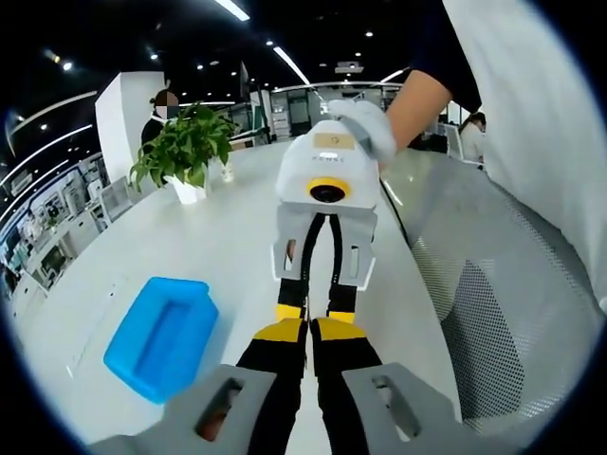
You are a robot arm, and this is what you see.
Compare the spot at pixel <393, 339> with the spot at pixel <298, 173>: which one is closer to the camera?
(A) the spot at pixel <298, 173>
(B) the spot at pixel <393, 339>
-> A
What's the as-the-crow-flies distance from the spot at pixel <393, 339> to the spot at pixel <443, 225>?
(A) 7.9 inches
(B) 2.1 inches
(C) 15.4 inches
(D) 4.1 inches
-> A
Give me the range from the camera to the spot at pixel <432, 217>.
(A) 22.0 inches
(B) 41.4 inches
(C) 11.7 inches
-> C
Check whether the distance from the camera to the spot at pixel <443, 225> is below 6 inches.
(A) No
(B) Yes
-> A
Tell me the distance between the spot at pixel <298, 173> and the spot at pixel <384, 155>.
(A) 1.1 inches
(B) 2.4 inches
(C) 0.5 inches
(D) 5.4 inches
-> B
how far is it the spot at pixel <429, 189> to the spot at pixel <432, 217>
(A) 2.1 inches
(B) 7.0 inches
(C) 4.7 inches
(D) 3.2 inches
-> A
